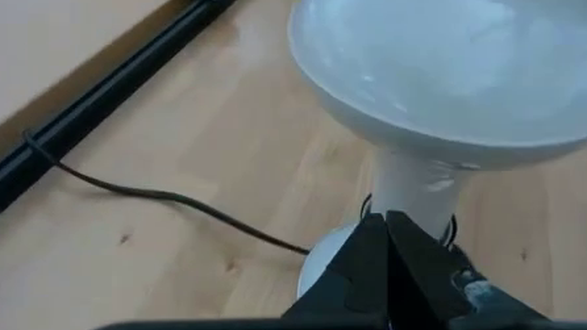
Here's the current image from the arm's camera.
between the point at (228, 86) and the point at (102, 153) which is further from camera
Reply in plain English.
The point at (228, 86) is the farther one.
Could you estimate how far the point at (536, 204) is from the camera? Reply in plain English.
Estimated at 27.4 centimetres.
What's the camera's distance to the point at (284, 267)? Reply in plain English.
I'd say 25.7 centimetres.
